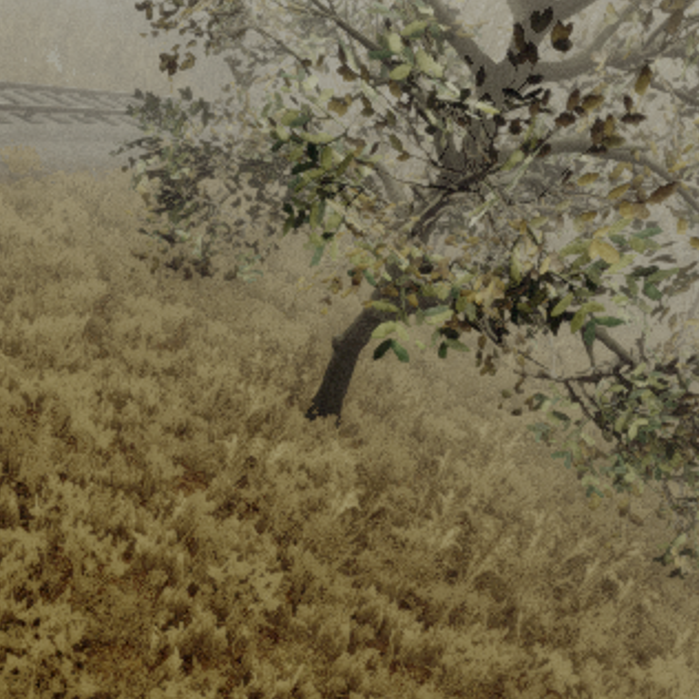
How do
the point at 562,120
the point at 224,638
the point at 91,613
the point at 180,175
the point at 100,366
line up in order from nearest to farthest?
the point at 562,120 < the point at 91,613 < the point at 224,638 < the point at 100,366 < the point at 180,175

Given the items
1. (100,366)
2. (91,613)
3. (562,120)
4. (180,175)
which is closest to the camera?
(562,120)

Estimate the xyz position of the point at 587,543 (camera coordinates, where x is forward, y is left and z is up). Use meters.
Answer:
(7.61, -2.45, -2.09)

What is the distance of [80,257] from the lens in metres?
9.28

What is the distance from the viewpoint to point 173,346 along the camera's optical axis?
377 inches

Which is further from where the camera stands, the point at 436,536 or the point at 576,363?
the point at 576,363

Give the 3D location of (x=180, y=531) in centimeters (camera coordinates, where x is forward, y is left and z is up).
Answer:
(605, 153, -165)

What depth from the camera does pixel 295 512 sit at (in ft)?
21.6

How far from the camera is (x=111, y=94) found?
2088 cm

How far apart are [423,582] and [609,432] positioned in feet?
8.88

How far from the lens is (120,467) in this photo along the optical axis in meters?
6.27

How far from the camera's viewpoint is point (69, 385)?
251 inches

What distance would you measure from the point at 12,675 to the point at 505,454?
6696mm

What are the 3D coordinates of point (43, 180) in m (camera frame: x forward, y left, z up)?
(12.68, 5.59, 2.99)

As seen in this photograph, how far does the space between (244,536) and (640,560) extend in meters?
5.35

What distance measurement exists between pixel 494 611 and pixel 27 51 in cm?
2419

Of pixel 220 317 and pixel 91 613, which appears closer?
pixel 91 613

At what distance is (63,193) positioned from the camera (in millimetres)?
12269

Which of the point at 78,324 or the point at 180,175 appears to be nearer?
the point at 78,324

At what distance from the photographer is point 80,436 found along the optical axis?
625 centimetres

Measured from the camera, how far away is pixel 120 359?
27.3ft

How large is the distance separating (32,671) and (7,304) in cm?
595

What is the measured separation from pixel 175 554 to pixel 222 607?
62 cm
